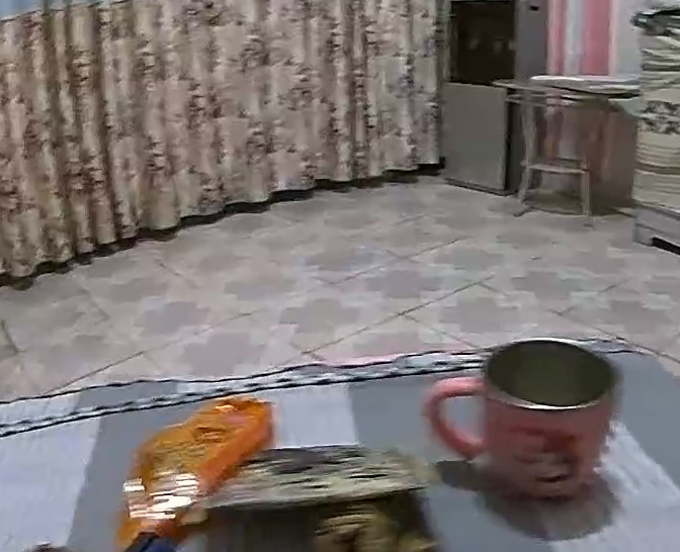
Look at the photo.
Estimate the true distance between the point at (455, 132) and the point at (475, 215). Measure in meters. Just the number.
Answer: 0.62
Distance from camera to the point at (455, 132): does it exceed 1.6 m? True or false?
Answer: True
Could you check if the point at (362, 259) is closer to the camera than 1 m? True or false?
Answer: False
Which of the point at (502, 492) and the point at (281, 126) is at the front, depth-wise?
Answer: point at (502, 492)
Camera-to-point at (593, 465) range? Measure in meters. Just the number.
Answer: 0.30
I'm checking: the point at (475, 215) further than 5 m from the camera? True or false?
Answer: False
How far away from the viewer does the point at (159, 123) sit? Measure in meters. Just the number.
Answer: 2.32
Please determine how far apart the point at (502, 492) and the point at (362, 259) are. Measure in meters. Just the number.
Answer: 1.75
